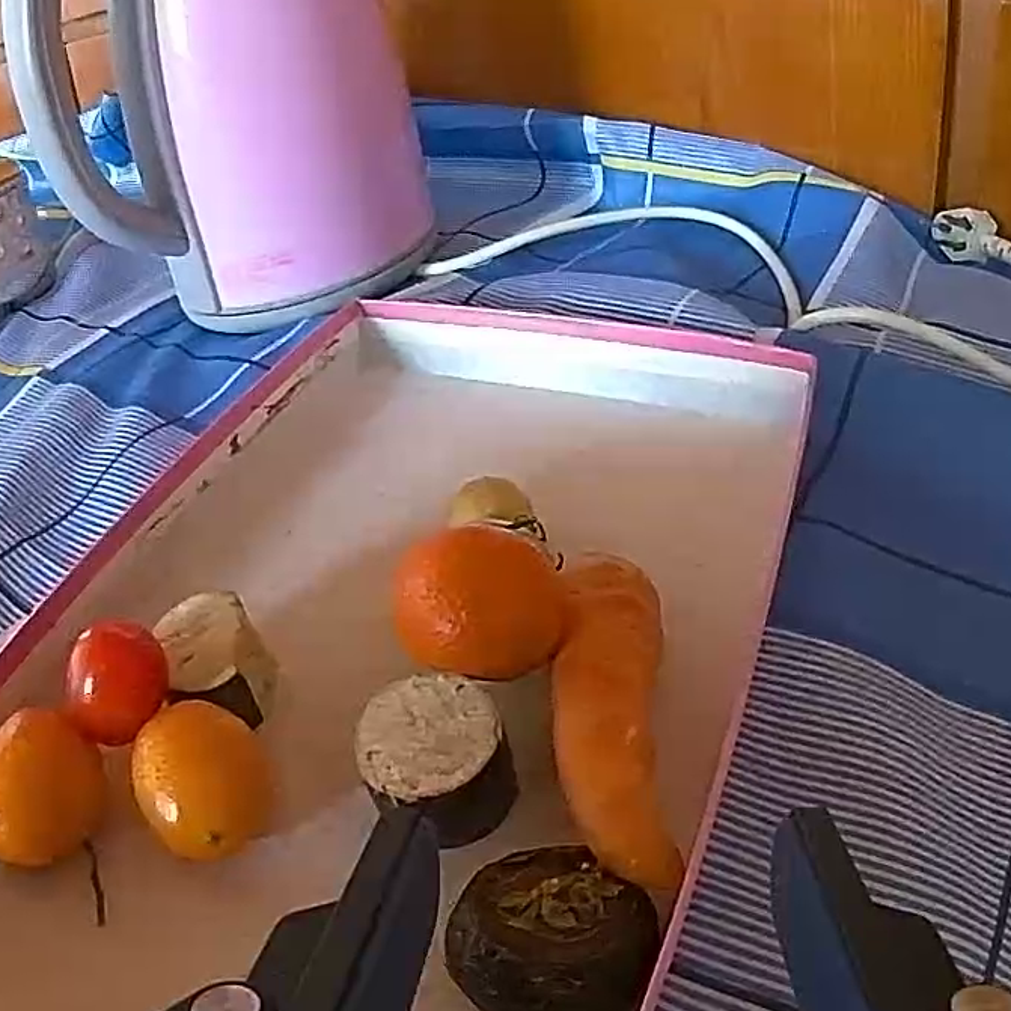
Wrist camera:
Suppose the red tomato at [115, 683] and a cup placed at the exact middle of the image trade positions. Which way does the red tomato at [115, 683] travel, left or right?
Right.
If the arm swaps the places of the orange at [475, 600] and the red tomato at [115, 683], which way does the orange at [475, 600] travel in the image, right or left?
Left.
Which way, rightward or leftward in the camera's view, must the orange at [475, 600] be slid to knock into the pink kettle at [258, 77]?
Leftward.
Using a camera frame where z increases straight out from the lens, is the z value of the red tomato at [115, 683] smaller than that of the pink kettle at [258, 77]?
Yes.
